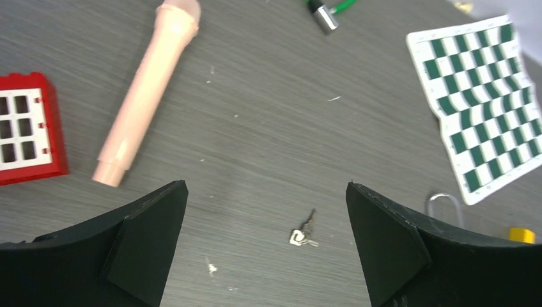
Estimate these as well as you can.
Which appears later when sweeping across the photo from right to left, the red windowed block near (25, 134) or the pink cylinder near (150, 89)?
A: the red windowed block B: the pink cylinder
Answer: A: the red windowed block
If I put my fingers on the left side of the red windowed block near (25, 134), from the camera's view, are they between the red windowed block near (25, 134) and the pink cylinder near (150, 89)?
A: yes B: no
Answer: B: no
